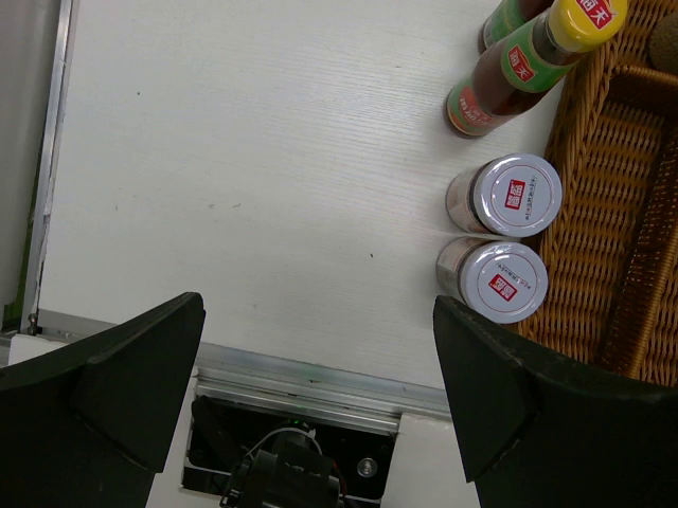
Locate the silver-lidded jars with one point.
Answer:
(503,280)

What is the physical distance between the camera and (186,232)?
1.309 feet

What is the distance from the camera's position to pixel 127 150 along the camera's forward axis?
393 mm

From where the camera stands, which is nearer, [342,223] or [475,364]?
[475,364]

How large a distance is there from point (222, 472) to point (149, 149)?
0.326 m

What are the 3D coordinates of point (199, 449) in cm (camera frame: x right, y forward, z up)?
(-13.2, 41.4, -19.2)

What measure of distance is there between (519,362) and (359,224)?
315 mm

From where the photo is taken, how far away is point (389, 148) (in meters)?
0.388

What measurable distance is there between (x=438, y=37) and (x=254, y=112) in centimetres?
18.2

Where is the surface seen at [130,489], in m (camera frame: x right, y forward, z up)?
(-0.049, 0.100, -0.056)

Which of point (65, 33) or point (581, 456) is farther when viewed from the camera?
point (65, 33)

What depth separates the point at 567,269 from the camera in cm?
38.9

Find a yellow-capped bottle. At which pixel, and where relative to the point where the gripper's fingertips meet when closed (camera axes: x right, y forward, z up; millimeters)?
[530, 54], offset (118, 83, 132)

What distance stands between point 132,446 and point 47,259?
386 millimetres

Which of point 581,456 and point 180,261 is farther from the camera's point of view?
point 180,261

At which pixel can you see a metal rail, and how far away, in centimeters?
(318, 376), 41.1 centimeters

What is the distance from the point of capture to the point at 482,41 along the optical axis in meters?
0.378

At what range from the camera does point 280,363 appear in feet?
1.345

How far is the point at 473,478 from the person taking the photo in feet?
0.356

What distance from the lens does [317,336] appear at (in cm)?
40.6
